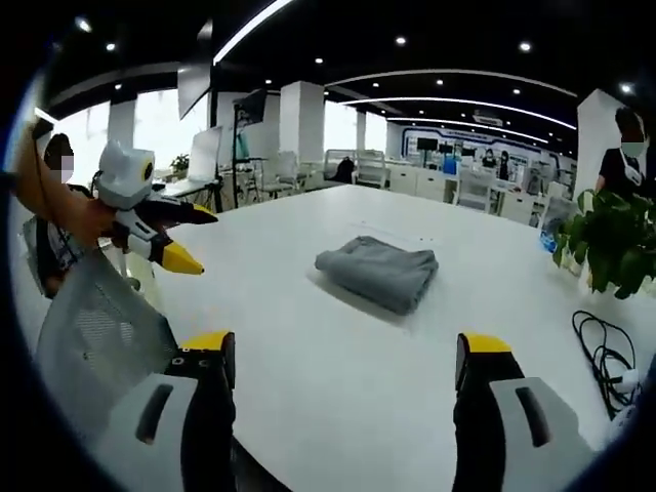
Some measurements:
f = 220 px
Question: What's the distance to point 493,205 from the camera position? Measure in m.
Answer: 2.20

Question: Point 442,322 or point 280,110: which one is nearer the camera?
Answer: point 442,322

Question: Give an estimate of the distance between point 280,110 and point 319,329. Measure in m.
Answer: 5.24

